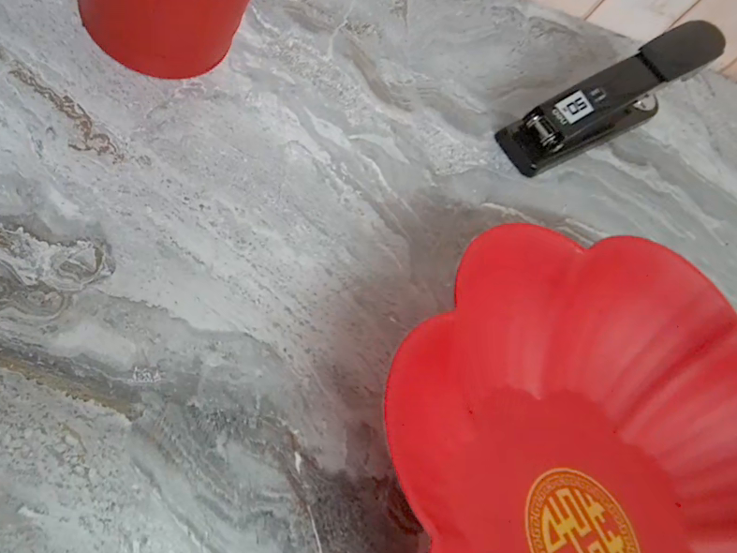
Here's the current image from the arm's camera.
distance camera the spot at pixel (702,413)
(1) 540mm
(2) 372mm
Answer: 2
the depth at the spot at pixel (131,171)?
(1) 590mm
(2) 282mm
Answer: 2
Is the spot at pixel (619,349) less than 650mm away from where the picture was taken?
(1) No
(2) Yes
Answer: 2
